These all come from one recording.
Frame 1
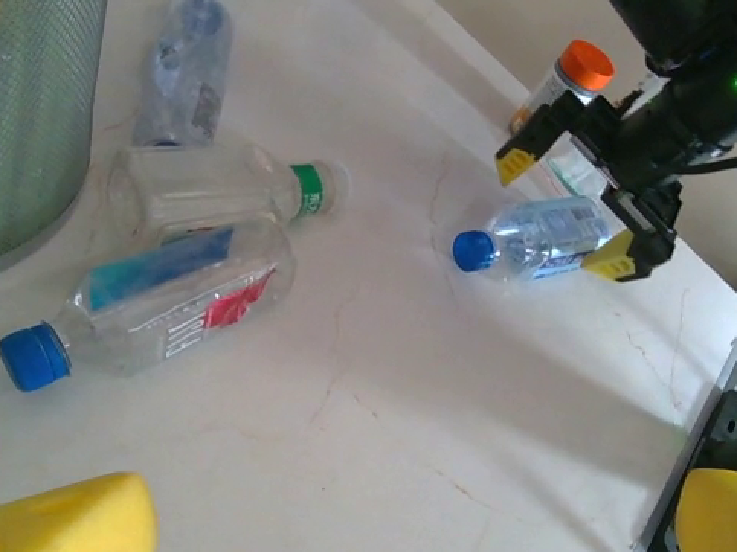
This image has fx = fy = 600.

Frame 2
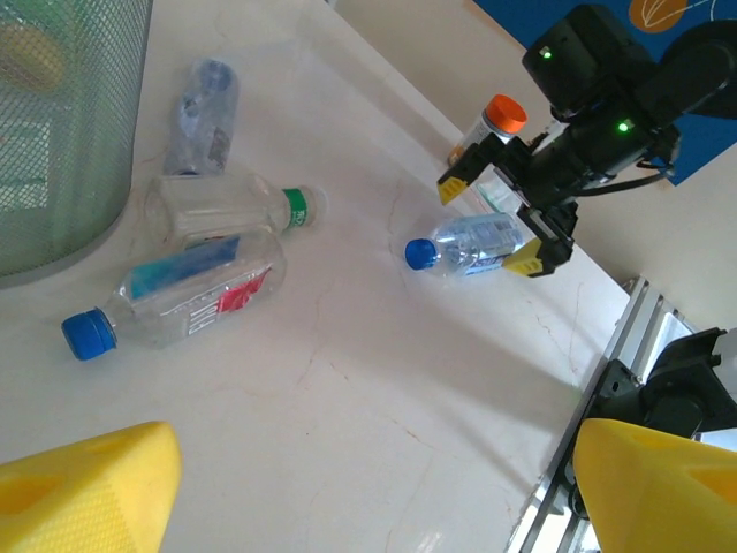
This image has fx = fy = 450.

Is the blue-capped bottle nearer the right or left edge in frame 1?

left

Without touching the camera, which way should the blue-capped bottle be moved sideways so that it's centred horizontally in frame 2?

right

